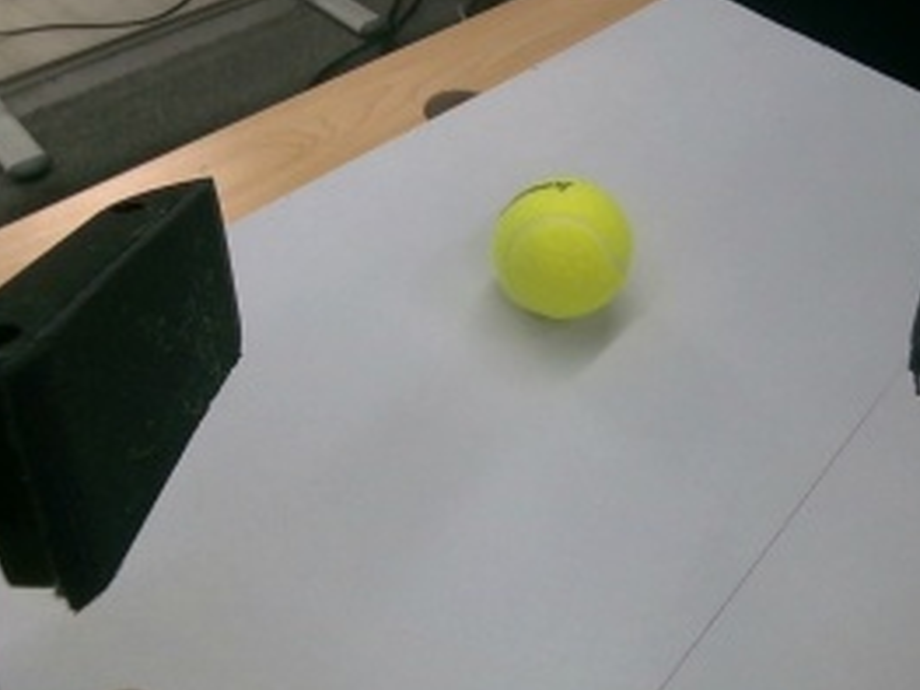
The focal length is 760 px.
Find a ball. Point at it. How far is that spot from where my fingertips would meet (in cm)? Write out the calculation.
Where the fingertips would meet: at (560, 246), depth ≈ 10.8 cm
Ball: at (557, 250), depth ≈ 33.3 cm
Ahead = object depth − fingertip depth = 33.3 − 10.8 = 22.5 cm
Right of the fingertips ≈ 0.9 cm
Down from the fingertips ≈ -0.8 cm
Total distance = √(ahead² + right² + down²) = √(22.5² + 0.9² + (-0.8)²) = 22.5 cm
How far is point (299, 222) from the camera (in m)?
0.41
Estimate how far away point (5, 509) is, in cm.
6.5
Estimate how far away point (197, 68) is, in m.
1.63
